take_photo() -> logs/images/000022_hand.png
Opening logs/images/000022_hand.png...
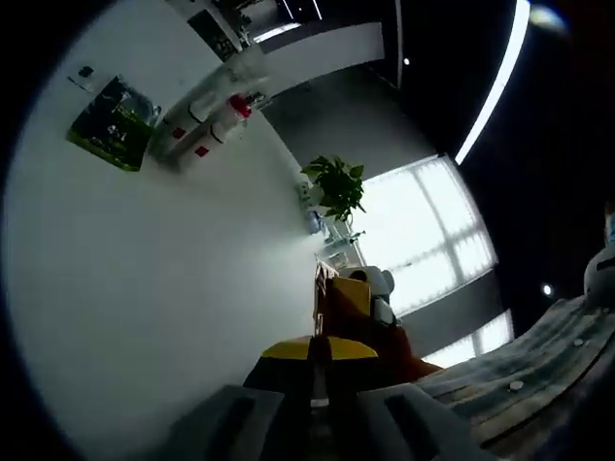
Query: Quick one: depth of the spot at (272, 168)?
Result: 0.77 m.
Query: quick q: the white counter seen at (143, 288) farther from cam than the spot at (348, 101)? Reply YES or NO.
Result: NO.
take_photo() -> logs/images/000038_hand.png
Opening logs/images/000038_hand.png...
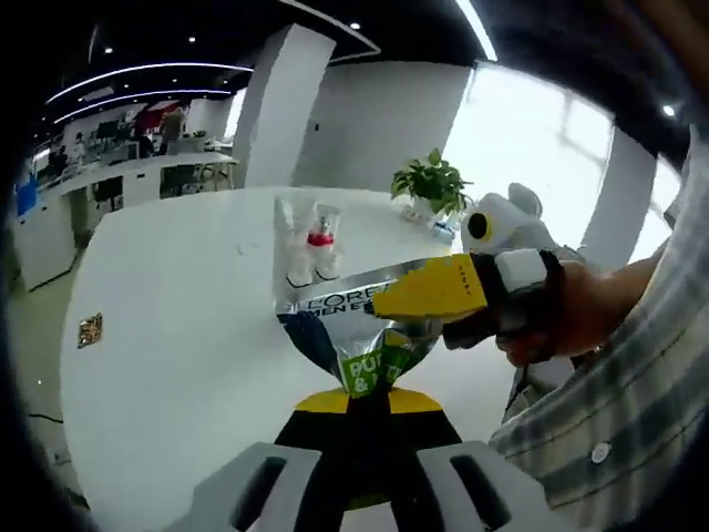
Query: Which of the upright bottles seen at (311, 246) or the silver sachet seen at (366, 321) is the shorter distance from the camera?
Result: The silver sachet.
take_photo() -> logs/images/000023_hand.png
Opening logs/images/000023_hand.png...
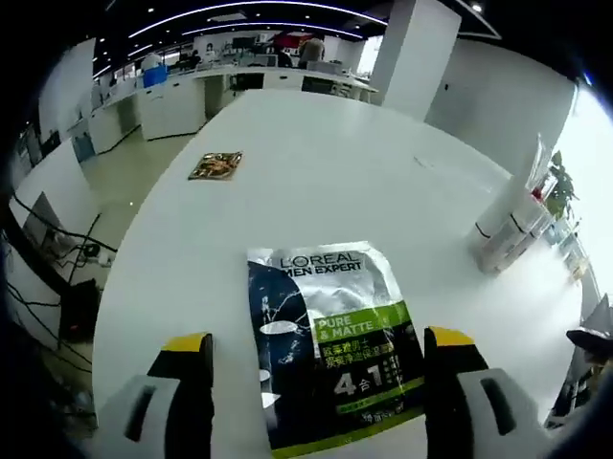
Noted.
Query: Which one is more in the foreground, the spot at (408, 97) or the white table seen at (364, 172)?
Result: The white table seen at (364, 172).
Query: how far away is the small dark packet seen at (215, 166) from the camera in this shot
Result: 0.23 m.
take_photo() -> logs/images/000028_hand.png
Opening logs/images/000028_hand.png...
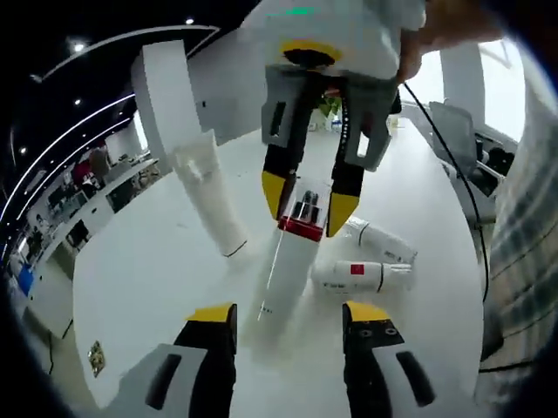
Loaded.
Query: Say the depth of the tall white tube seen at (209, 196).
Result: 0.19 m.
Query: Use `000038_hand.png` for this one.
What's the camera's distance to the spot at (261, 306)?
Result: 0.34 m.
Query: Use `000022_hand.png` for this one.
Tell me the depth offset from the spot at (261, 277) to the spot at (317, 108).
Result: 2.44 m.
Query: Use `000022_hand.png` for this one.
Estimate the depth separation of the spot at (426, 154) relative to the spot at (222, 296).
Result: 2.04 m.
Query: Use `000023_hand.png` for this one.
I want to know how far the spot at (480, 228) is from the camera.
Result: 0.19 m.
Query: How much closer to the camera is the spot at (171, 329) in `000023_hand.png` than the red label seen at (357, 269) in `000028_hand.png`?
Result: 0.08 m.
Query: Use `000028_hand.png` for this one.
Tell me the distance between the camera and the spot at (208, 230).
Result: 0.21 m.
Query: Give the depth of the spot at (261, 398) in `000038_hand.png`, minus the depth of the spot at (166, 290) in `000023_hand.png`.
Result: 0.10 m.
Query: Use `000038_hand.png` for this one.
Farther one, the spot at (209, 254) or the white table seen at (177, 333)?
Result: The spot at (209, 254).
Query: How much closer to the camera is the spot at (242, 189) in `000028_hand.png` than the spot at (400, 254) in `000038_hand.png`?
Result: 0.22 m.
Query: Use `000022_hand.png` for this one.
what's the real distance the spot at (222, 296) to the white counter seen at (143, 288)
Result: 0.12 m.
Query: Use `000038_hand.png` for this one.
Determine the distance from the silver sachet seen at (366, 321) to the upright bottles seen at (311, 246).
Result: 0.21 m.
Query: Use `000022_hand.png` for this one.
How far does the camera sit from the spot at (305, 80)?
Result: 2.24 m.
